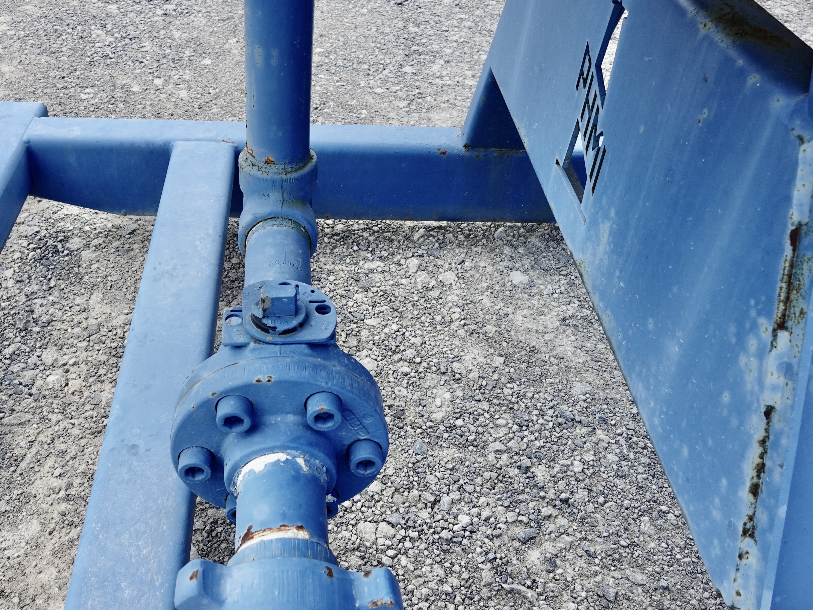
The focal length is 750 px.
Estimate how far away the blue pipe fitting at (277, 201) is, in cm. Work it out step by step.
Opposite edges: (245, 148), (245, 252)
True size ~ 10.5 cm
Apparent size = 252 - 148 = 104 px
Depth = focal length * true size / apparent size = 750 * 10.5 / 104 = 75.7 cm
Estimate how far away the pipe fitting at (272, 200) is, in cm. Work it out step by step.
Opposite edges: (245, 147), (245, 253)
True size ~ 10.7 cm
Apparent size = 253 - 147 = 106 px
Depth = focal length * true size / apparent size = 750 * 10.7 / 106 = 75.7 cm
